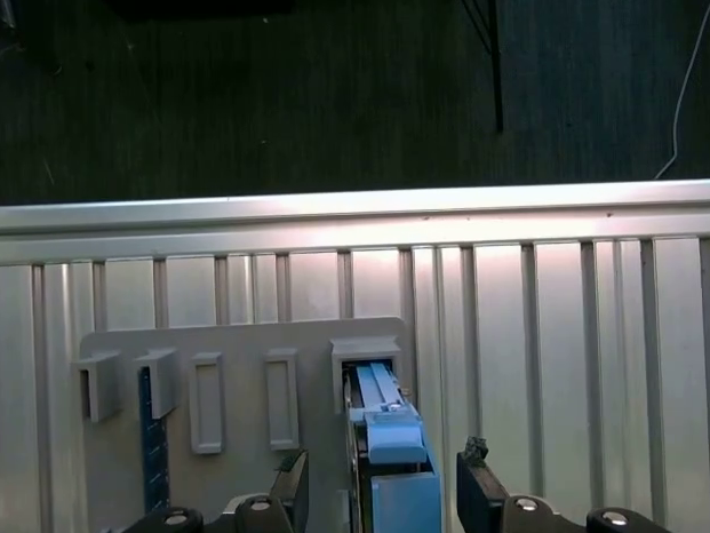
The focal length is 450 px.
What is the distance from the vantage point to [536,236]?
0.294 m

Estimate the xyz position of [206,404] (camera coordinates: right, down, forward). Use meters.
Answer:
(-0.090, 0.084, 0.272)

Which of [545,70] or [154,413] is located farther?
[545,70]

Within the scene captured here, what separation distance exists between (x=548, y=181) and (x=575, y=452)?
961 mm

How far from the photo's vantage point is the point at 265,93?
1111mm

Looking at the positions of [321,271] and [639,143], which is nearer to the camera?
[321,271]

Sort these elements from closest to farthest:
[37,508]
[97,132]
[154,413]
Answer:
[154,413]
[37,508]
[97,132]

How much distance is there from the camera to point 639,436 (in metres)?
0.291

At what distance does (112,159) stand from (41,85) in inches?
10.02

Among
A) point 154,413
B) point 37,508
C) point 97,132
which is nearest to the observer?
point 154,413

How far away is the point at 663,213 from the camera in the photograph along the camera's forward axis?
295 mm

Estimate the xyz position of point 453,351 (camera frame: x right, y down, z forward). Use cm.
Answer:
(6.3, 5.5, 29.0)

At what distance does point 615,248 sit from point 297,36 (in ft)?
3.400

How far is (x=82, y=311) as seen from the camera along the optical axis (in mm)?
286

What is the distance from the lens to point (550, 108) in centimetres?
113.0

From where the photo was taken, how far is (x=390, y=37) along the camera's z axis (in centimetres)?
111.9

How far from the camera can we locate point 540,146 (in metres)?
1.126

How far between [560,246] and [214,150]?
3.218ft

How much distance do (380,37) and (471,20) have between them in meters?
0.229

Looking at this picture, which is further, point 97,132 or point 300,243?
point 97,132

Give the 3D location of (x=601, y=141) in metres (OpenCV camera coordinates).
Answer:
(0.620, -0.314, 1.132)

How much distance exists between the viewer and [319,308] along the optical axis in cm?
28.9

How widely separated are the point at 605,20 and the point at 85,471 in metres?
1.396
